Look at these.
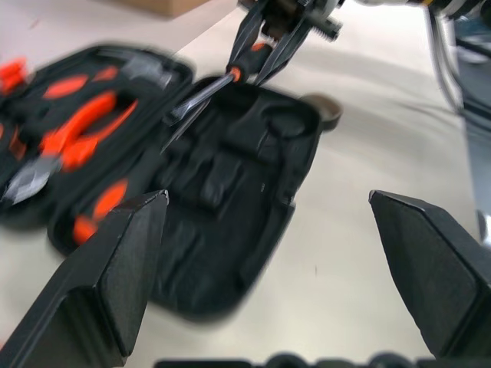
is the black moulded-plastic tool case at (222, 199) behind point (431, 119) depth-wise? No
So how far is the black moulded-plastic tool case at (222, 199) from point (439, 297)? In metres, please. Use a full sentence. The actual distance between the black moulded-plastic tool case at (222, 199) and point (439, 297) is close to 0.174 m.
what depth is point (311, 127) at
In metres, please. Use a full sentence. The distance from the camera to point (311, 127) comes out to 0.295 m.
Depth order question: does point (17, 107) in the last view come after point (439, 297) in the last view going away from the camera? Yes
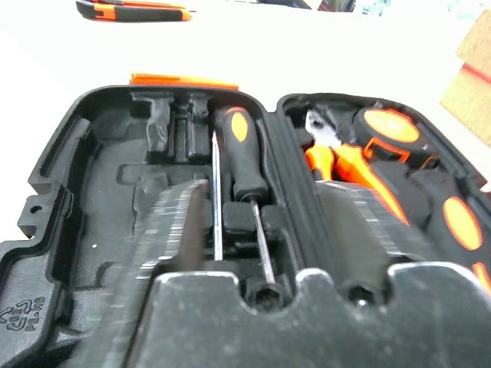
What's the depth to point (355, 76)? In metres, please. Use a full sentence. Point (355, 76) lies at roughly 0.386 m from the camera.
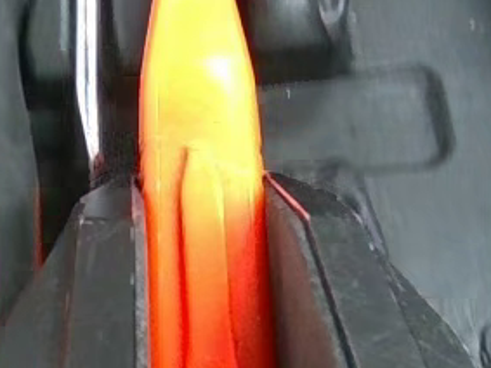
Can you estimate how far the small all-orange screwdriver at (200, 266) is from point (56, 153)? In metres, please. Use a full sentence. Between point (56, 153) and the small all-orange screwdriver at (200, 266), the distance is 0.044 m.
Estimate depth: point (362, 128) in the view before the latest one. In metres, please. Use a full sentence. From the lens, point (362, 128) in the view before the latest one is about 0.238 m away.
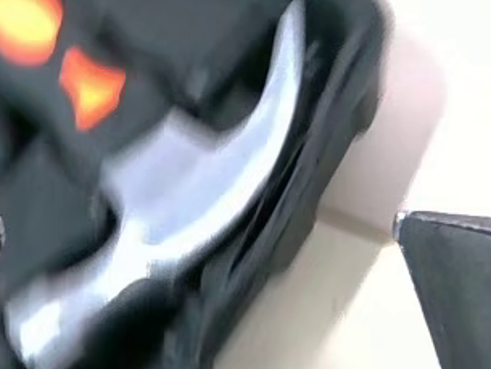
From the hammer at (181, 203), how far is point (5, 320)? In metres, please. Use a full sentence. A string stretched from the hammer at (181, 203) to point (5, 320) would measure 0.052 m.
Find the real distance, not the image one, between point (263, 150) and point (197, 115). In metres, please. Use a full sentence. Point (263, 150) and point (197, 115) sit about 0.027 m from each other.
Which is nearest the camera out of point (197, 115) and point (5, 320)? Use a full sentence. In this photo, of point (197, 115) and point (5, 320), the one closer to the camera is point (5, 320).
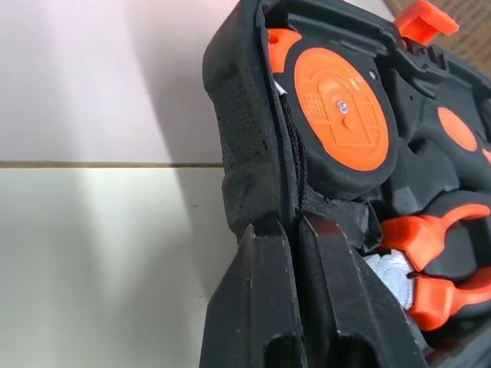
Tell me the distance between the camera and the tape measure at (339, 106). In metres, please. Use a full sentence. The tape measure at (339, 106) is at a depth of 0.124 m.
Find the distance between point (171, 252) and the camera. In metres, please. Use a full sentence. The picture puts point (171, 252) at a depth of 0.123 m.
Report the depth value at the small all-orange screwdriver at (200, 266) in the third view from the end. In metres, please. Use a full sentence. From the look of it, the small all-orange screwdriver at (200, 266) in the third view from the end is 0.084 m from the camera.
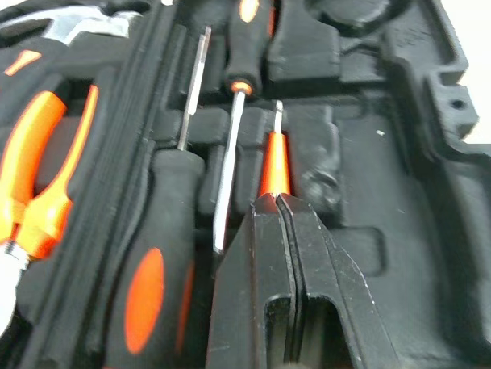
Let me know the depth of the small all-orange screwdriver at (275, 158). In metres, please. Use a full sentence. From the lens, the small all-orange screwdriver at (275, 158) is about 0.125 m away.
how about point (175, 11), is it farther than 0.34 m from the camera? No
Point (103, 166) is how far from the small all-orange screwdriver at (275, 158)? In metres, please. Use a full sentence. The distance separating the small all-orange screwdriver at (275, 158) and point (103, 166) is roughly 0.069 m.
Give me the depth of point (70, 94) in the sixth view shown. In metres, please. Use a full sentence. The depth of point (70, 94) in the sixth view shown is 0.173 m.
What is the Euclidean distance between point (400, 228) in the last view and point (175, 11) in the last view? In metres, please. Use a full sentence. distance from point (400, 228) in the last view to point (175, 11) in the last view is roughly 0.162 m
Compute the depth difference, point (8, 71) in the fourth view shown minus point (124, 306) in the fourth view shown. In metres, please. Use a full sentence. The extra depth of point (8, 71) in the fourth view shown over point (124, 306) in the fourth view shown is 0.043 m.
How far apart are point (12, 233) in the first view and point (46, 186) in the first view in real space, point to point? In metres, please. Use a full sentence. The straight-line distance between point (12, 233) in the first view and point (46, 186) in the first view is 0.038 m.
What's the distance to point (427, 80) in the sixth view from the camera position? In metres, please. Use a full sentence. Measured from the camera, point (427, 80) in the sixth view is 0.127 m away.
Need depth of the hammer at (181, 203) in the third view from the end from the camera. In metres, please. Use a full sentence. The picture puts the hammer at (181, 203) in the third view from the end at a depth of 0.152 m.
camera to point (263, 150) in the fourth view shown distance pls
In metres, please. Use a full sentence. The camera sees point (263, 150) in the fourth view shown at a depth of 0.154 m.
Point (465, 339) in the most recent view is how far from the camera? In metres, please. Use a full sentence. Point (465, 339) in the most recent view sits 0.094 m from the camera.
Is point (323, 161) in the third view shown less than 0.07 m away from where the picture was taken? No
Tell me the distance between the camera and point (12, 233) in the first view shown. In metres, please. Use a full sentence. The picture puts point (12, 233) in the first view shown at a depth of 0.205 m.
